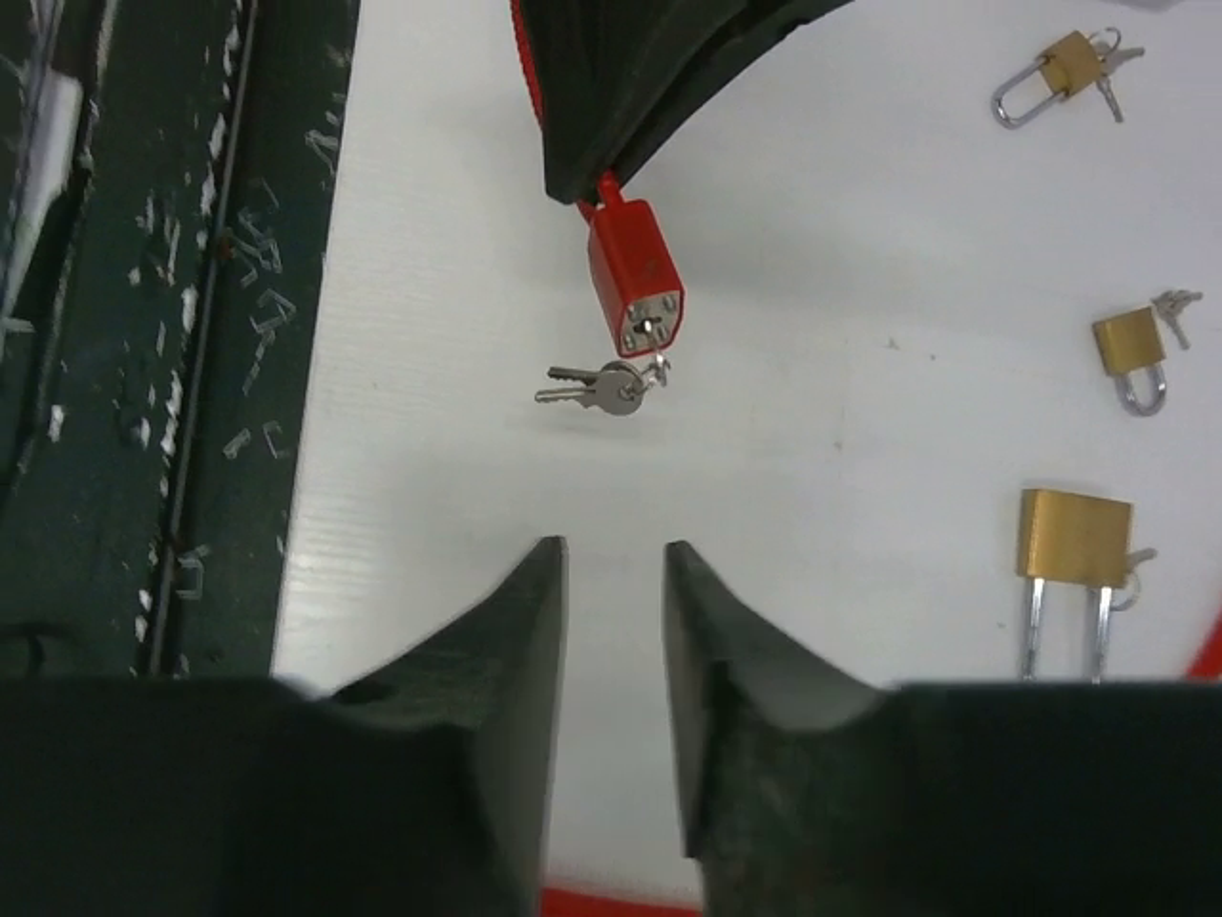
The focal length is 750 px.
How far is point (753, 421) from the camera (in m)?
0.345
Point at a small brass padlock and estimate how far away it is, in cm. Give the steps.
Position in the image: (1131, 342)
Edges: (1121, 316), (1150, 415)
Size in the image = sqrt((1150 - 1121)**2 + (415 - 316)**2) = 103 px
Real size ~ 5.8 cm
Depth = focal length * real size / size in the image = 750 * 5.8 / 103 = 42.2 cm
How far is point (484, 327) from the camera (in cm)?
31.4
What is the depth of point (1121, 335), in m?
0.403
